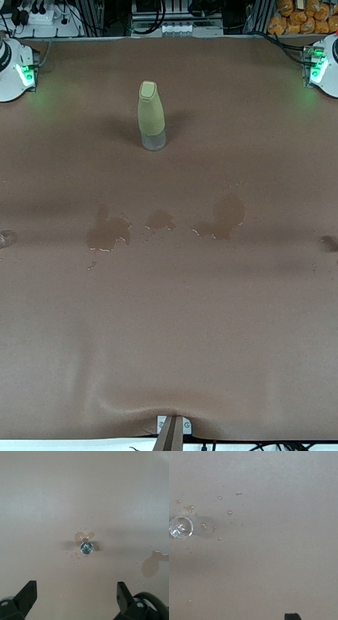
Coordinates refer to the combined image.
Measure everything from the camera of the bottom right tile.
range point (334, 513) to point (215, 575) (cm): 31.1
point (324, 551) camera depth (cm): 67.0
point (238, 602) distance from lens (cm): 67.4
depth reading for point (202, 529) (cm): 63.2
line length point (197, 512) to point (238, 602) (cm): 23.5
